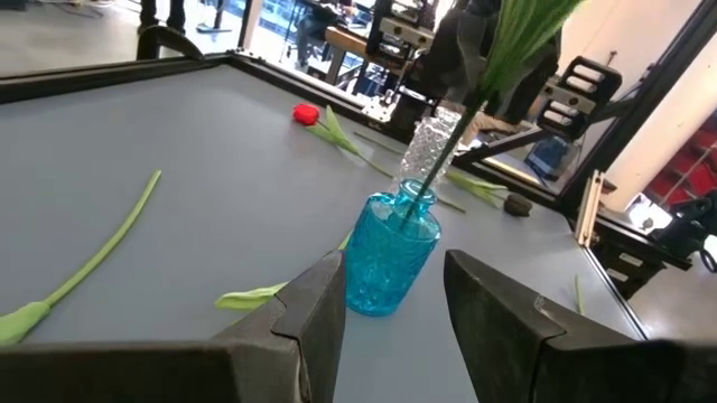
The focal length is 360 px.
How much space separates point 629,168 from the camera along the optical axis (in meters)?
3.834

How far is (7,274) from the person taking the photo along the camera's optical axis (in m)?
0.212

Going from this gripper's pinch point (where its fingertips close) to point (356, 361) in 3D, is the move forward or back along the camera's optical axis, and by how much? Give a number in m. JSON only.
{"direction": "forward", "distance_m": 0.148}

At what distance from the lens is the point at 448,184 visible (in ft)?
2.034

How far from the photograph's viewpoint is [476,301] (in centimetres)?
8.2

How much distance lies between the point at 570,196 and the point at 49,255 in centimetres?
75.8

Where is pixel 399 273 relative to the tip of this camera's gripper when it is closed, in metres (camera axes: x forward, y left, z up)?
(0.173, -0.019, -0.034)

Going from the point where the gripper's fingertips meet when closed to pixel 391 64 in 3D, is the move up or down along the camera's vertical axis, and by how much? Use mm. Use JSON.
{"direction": "up", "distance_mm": 135}

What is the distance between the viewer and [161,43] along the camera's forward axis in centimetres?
58.5

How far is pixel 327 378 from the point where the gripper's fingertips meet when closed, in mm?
40

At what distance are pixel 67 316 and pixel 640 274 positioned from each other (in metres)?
0.899

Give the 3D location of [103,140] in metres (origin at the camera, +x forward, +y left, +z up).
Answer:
(0.357, 0.256, 0.064)

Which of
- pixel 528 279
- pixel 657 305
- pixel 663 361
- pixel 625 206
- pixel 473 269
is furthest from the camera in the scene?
pixel 625 206

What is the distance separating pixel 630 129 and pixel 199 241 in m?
0.701

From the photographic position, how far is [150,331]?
218mm

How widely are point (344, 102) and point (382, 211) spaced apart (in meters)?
0.499

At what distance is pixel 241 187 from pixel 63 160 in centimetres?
15.1

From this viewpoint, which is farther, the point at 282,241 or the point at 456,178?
the point at 456,178

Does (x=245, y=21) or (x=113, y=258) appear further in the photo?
(x=245, y=21)

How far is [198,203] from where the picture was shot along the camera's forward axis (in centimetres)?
33.4

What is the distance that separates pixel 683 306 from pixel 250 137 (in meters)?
3.476

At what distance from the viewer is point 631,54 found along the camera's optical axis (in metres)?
3.805

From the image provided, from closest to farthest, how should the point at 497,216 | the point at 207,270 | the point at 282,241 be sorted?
the point at 207,270, the point at 282,241, the point at 497,216

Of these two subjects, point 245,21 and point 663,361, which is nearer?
point 663,361

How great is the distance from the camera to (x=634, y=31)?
3.713 metres

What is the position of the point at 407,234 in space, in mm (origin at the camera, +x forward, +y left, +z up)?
(266, -33, -22)

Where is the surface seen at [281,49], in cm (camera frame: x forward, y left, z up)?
(355.9, 78.9, 152.9)
